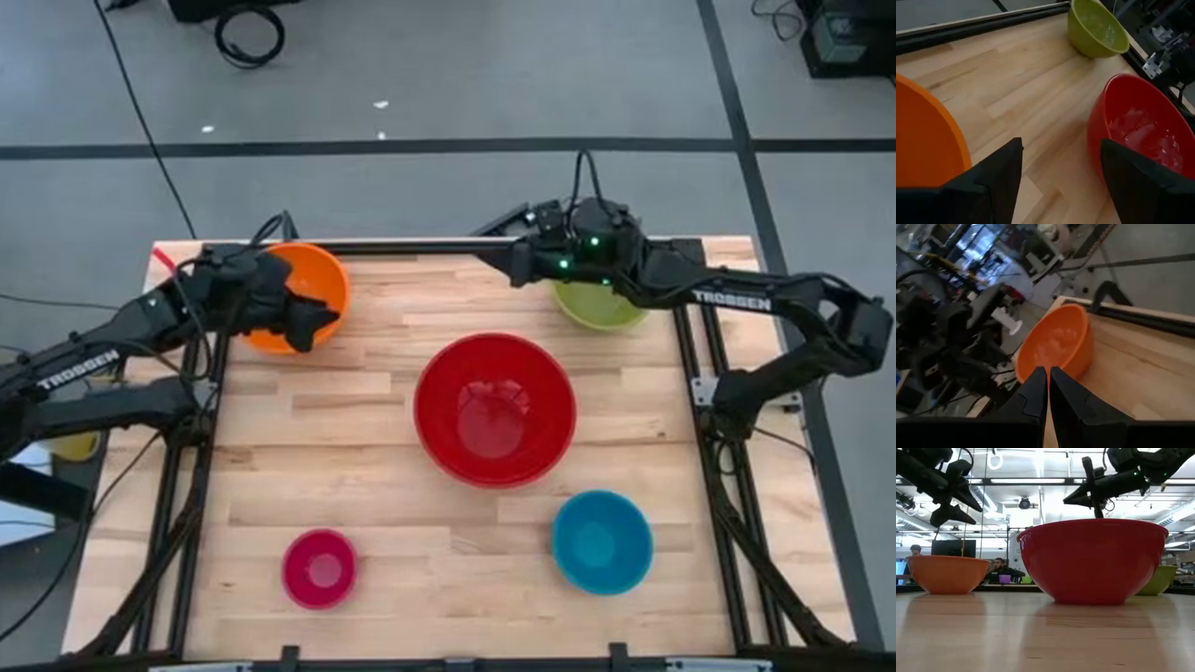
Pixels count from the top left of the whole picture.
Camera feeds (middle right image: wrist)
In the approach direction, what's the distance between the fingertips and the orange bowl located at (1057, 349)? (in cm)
37.9 cm more.
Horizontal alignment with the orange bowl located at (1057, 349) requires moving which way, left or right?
That's right.
